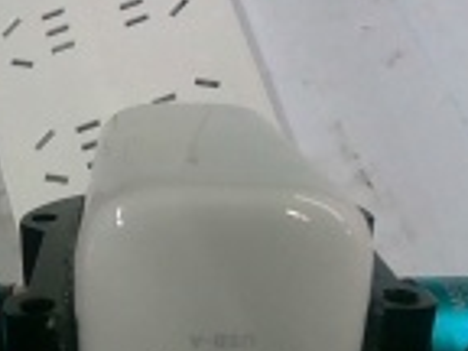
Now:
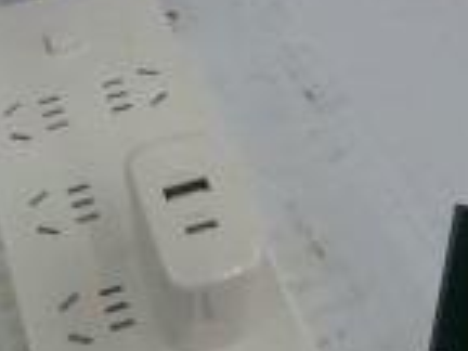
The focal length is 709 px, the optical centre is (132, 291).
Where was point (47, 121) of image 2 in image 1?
[51, 42]
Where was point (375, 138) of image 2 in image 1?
[443, 33]
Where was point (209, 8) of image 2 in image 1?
out of view
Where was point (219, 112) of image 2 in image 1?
[256, 6]
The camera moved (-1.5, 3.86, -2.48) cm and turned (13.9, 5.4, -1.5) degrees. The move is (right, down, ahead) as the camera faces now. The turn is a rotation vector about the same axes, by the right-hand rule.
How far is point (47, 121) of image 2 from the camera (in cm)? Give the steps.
Match in image 1: (51, 42)
Lens distortion: small
Corrected for the turn = (51, 42) rotated by (-13.9, -5.4, 1.5) degrees = (-8, 218)
Disparity in y = 218 − 121 = 97 px
Pixels from centre = 218 − 291 = -73 px
Depth = (focal length × move down − pixels from centre × move ahead) / disparity = (709 × 3.86 − (-73) × (-2.48)) / 97 = (2736.74 − 181.04) / 97 = 2555.7 / 97 = 26.3 cm
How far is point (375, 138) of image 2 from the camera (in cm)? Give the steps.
Match in image 1: (443, 33)
Lens distortion: small
Corrected for the turn = (443, 33) rotated by (-13.9, -5.4, 1.5) degrees = (356, 227)
Disparity in y = 227 − 138 = 89 px
Pixels from centre = 227 − 291 = -64 px
Depth = (focal length × move down − pixels from centre × move ahead) / disparity = (709 × 3.86 − (-64) × (-2.48)) / 89 = (2736.74 − 158.72) / 89 = 2578.02 / 89 = 29.0 cm
